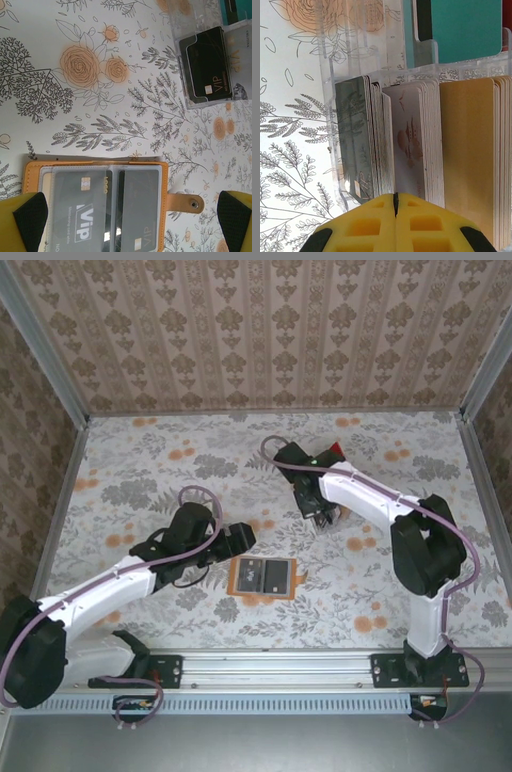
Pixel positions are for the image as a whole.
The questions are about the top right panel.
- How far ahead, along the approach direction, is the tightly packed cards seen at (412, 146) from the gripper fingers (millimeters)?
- 22 mm
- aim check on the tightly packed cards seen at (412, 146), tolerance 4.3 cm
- yes
